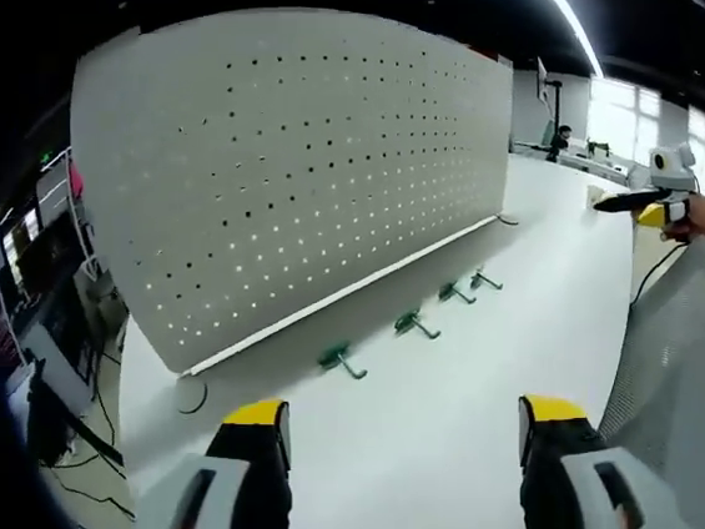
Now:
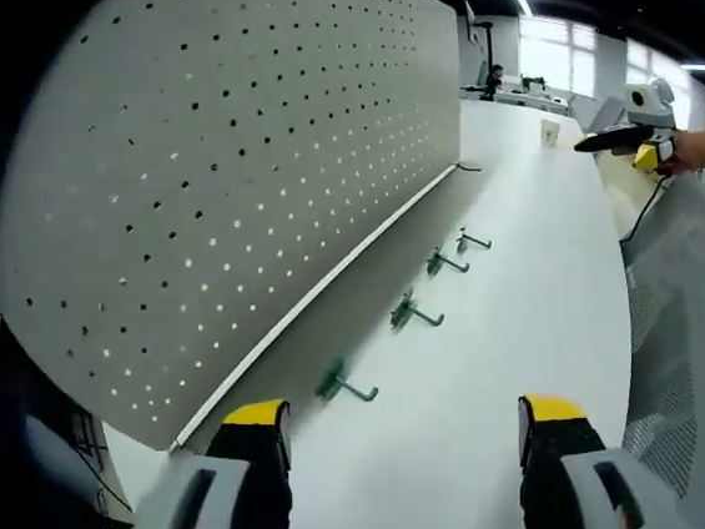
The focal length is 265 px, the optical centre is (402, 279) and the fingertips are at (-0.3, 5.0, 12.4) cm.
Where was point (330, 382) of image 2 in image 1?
[332, 358]
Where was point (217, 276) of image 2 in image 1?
[271, 254]
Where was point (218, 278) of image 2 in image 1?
[271, 256]
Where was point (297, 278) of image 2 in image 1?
[332, 276]
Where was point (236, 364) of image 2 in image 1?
[264, 327]
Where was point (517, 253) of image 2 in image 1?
[524, 298]
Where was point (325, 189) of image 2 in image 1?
[370, 212]
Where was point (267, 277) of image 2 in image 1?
[309, 268]
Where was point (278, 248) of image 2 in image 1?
[323, 249]
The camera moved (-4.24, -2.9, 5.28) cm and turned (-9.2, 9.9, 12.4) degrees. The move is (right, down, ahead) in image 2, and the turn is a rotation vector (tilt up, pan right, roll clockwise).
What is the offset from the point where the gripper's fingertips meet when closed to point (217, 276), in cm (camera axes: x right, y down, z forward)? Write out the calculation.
Same point in image 1: (271, 254)
Lens distortion: large, but it mostly cancels out here
Without the rotation = (271, 254) rotated by (9.2, -9.9, -12.4) degrees = (197, 243)
Disparity in y = 243 − 276 = -33 px
Pixels from centre = 243 − 279 = -36 px
Depth = (focal length × move down − pixels from centre × move ahead) / disparity = (265 × (-2.9) − (-36) × 5.28) / (-33) = (-768.5 − (-190.08)) / (-33) = -578.42 / (-33) = 17.5 cm
Right of the camera ≈ -14.8 cm
Down from the camera ≈ -0.3 cm
Offset = (right, down, depth) − fingertips = (-14.8, -0.3, 17.5) − (-0.3, 5.0, 12.4) = (-14.5, -5.3, 5.1) cm
Between the fingers? no
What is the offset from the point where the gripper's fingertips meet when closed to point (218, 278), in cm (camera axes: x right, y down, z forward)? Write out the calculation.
Same point in image 1: (271, 256)
Lens distortion: large, but it mostly cancels out here
Without the rotation = (271, 256) rotated by (9.2, -9.9, -12.4) degrees = (198, 246)
Disparity in y = 246 − 278 = -32 px
Pixels from centre = 246 − 279 = -33 px
Depth = (focal length × move down − pixels from centre × move ahead) / disparity = (265 × (-2.9) − (-33) × 5.28) / (-32) = (-768.5 − (-174.24)) / (-32) = -594.26 / (-32) = 18.6 cm
Right of the camera ≈ -15.6 cm
Down from the camera ≈ -0.1 cm
Offset = (right, down, depth) − fingertips = (-15.6, -0.1, 18.6) − (-0.3, 5.0, 12.4) = (-15.3, -5.1, 6.2) cm
Between the fingers? no
